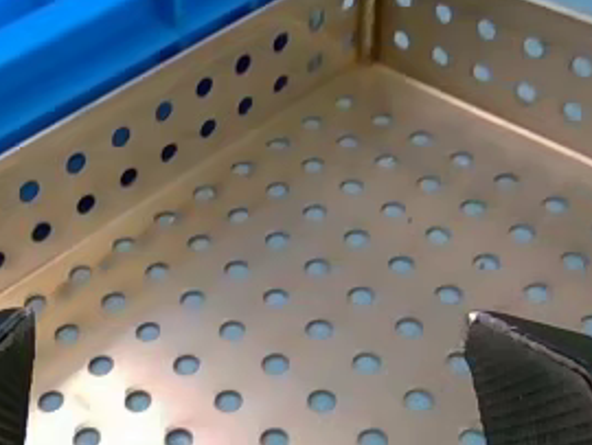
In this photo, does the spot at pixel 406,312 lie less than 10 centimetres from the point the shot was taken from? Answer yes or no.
No.
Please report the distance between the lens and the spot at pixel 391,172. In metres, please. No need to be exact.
0.26 metres.
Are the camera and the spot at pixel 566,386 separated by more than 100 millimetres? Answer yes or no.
No.
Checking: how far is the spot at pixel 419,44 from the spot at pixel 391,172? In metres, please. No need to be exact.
0.05 metres.
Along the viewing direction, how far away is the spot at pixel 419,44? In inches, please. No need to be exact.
11 inches.
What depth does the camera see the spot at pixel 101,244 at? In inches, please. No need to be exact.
9 inches.
